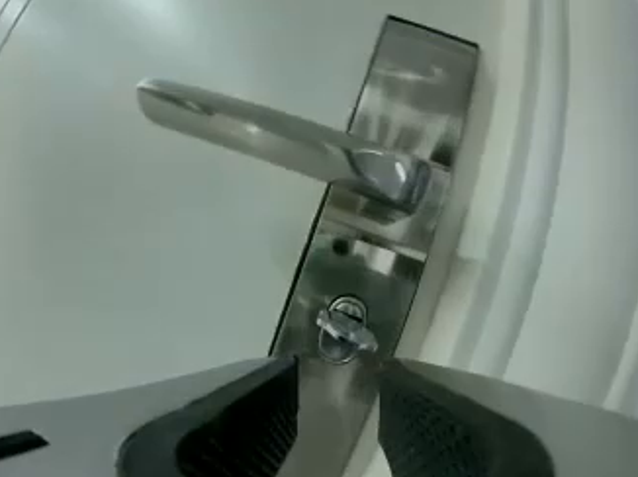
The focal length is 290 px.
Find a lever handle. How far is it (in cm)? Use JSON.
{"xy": [290, 141], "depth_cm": 11.2}
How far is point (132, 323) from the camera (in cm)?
17.3
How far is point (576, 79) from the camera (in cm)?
14.1
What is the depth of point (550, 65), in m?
0.147
